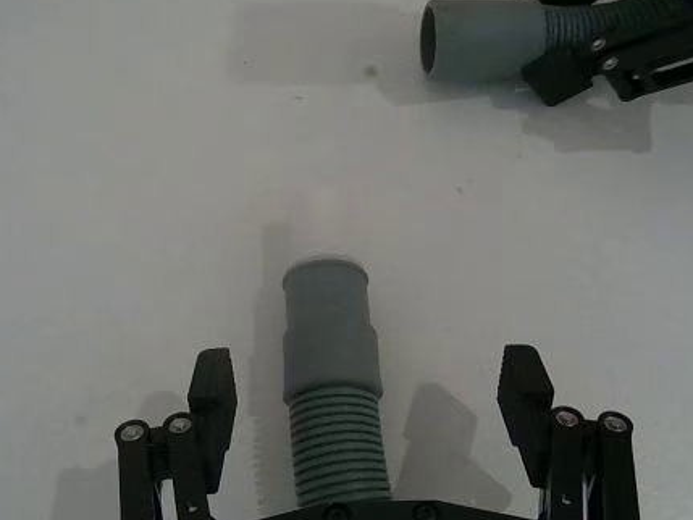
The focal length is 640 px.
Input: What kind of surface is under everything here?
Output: A plain, pale off-white surface with a few small specks.
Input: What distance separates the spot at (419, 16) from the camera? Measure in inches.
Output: From where the picture was taken, the spot at (419, 16) is about 11.3 inches away.
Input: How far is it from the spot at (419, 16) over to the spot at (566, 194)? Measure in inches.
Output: distance from the spot at (419, 16) to the spot at (566, 194) is roughly 4.3 inches
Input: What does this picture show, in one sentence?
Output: Two grey corrugated hose ends and black gripper parts over a plain whitish surface.
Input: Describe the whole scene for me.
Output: A grey ribbed hose with a smooth cuff points up from the bottom of the view, between two black gripper fingers. Another grey hose end comes in from the top right, next to a black jointed gripper. Both are over a plain pale surface with soft shadows.
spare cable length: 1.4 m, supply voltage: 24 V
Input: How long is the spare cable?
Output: The spare cable is 1.4 m long.
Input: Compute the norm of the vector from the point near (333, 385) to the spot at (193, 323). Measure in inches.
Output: The 3D distance between the point near (333, 385) and the spot at (193, 323) comes to 2.8 inches.
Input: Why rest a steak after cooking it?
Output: Resting helps the meat hold on to its juices when you cut it.
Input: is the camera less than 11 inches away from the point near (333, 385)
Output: yes
